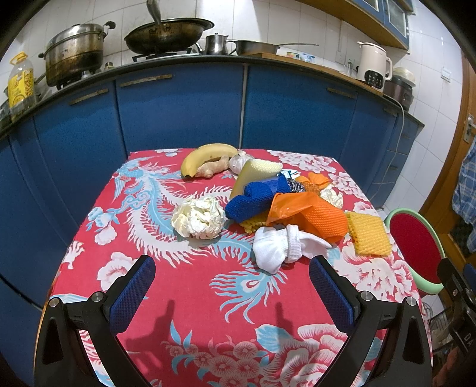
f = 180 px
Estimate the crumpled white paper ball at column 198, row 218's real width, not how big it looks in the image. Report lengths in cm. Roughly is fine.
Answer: 7
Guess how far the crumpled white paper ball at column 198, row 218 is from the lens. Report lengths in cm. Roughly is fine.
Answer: 22
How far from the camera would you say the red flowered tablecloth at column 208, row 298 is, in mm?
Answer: 177
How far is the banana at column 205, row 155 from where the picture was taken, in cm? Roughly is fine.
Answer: 37
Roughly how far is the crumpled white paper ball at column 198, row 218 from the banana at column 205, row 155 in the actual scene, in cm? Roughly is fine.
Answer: 20
